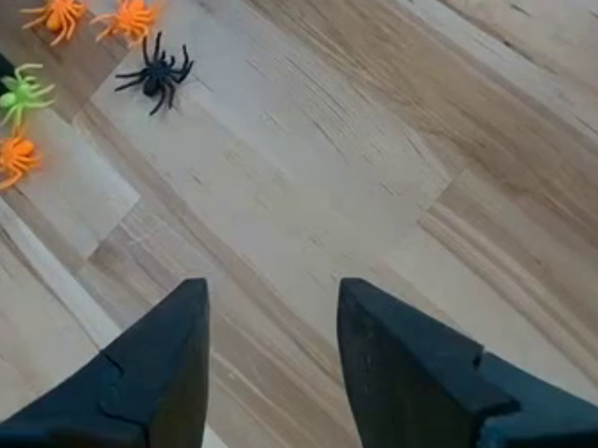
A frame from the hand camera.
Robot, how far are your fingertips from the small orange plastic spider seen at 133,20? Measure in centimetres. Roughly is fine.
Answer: 18
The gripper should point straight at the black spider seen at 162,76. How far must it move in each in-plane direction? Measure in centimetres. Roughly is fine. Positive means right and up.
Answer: (-4, +2)
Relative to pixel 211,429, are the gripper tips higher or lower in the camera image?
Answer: higher
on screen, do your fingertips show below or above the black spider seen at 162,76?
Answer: below
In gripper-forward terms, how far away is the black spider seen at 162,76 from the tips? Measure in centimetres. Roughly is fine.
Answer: 15
